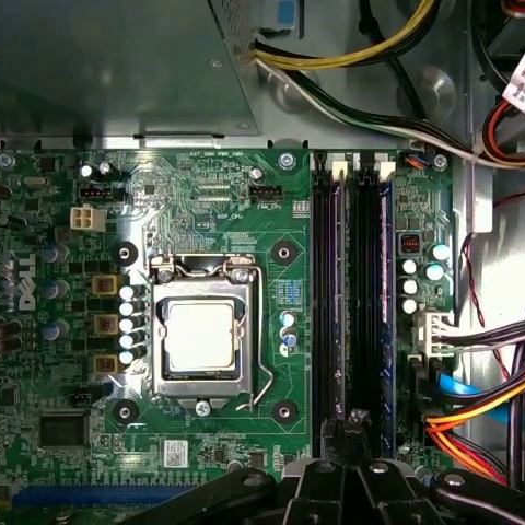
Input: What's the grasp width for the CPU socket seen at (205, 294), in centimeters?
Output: 4.7 cm
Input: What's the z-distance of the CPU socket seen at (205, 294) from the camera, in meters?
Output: 0.200 m
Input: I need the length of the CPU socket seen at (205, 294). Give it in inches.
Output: 2.6 in
